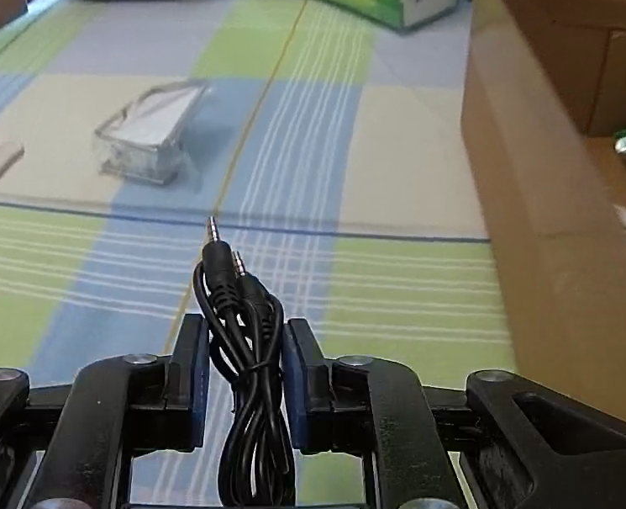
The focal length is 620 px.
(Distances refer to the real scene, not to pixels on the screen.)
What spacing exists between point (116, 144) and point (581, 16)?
1.049ft

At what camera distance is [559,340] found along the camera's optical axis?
0.774 feet

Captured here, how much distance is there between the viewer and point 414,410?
0.08 metres

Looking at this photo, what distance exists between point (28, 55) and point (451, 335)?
46.9 cm

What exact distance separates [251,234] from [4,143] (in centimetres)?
22.0

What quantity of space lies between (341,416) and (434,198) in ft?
1.02

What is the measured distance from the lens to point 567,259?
0.741 feet

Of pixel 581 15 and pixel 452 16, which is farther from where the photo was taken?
pixel 452 16

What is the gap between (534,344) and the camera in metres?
0.27

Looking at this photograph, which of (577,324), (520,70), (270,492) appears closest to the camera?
(270,492)

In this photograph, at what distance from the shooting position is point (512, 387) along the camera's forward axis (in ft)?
0.30

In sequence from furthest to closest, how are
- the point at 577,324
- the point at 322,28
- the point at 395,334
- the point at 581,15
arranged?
the point at 322,28, the point at 581,15, the point at 395,334, the point at 577,324

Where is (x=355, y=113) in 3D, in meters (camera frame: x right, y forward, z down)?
(0.032, 0.461, -0.103)

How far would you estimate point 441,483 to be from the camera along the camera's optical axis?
0.07 metres

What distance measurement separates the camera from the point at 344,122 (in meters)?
0.45

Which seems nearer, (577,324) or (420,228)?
(577,324)

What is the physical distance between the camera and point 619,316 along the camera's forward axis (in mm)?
179

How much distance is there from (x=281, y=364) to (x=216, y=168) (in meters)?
0.31

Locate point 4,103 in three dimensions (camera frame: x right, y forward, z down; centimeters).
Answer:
(-26.1, 47.8, -12.5)

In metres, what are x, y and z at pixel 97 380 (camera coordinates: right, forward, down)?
(-0.031, 0.086, 0.019)

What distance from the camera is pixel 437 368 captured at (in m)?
0.30

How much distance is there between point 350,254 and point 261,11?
0.34 meters
